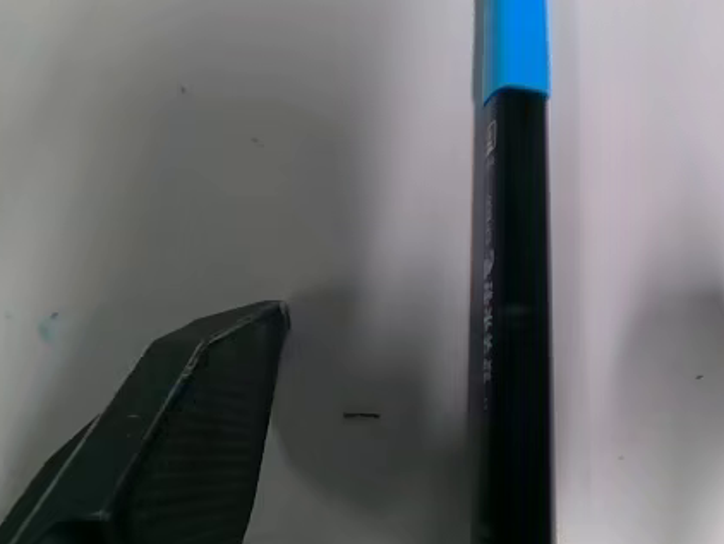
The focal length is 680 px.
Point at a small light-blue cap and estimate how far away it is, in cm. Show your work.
Location: (517, 35)
Endpoints: (484, 15), (545, 13)
Size in pixels = √((545 − 484)² + (15 − 13)²) = 61 px
Physical size ≈ 1.0 cm
Depth = focal length × physical size ÷ size in pixels = 680 × 1.0 ÷ 61 = 11.1 cm
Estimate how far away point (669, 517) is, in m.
0.11
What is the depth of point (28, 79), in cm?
10.7
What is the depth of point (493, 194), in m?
0.10
